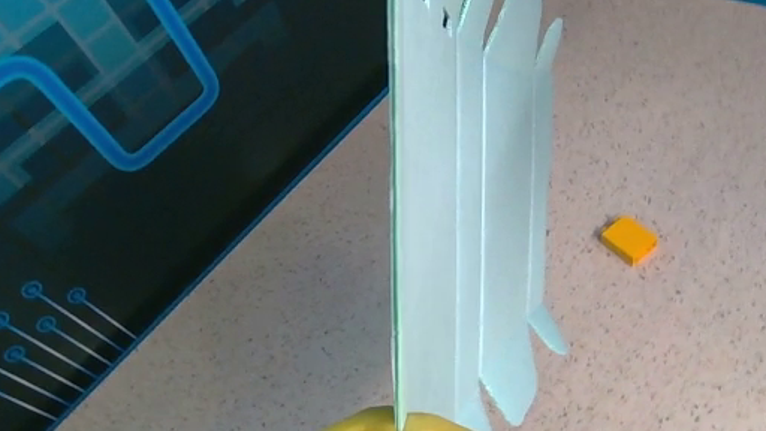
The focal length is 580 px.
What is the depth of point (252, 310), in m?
0.609
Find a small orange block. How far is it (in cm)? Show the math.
Position in the image: (624, 237)
Edge pixels: (611, 225), (648, 254)
Size in the image = √((648 - 611)² + (254 - 225)²) = 47 px
Real size ≈ 4.1 cm
Distance = focal length · real size / size in the image = 580 · 4.1 / 47 = 50.6 cm
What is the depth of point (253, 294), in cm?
62.0
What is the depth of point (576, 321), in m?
0.516
